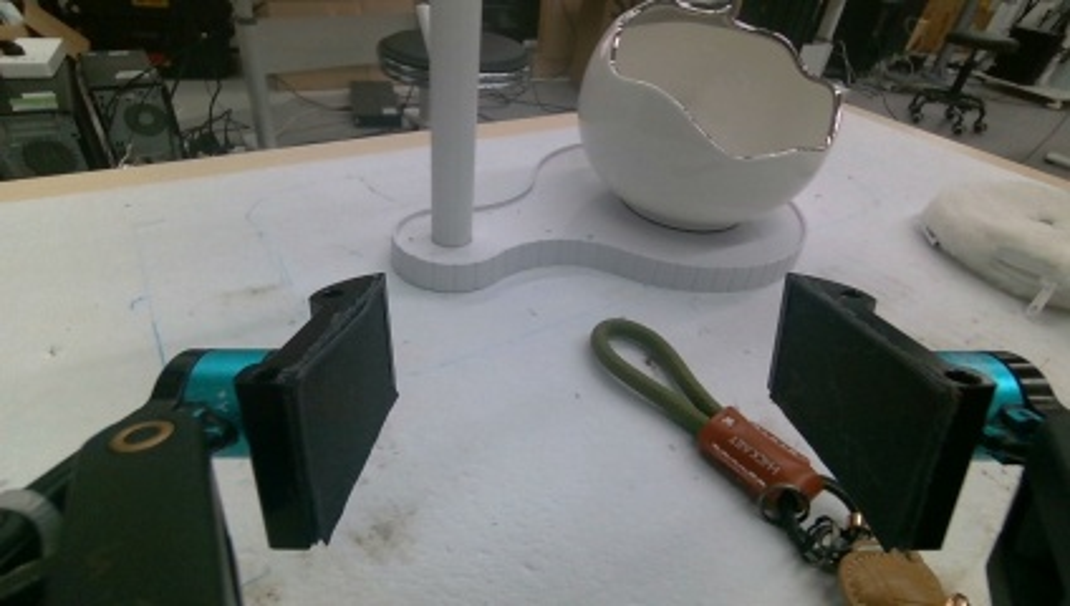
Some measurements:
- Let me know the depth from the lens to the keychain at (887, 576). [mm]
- Approximately 157 mm.
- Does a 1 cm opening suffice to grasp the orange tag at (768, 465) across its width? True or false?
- false
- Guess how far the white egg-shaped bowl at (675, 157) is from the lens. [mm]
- Somewhere near 256 mm.
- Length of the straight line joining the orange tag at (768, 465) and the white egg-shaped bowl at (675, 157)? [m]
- roughly 0.14 m
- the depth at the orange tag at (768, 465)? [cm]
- Roughly 18 cm.
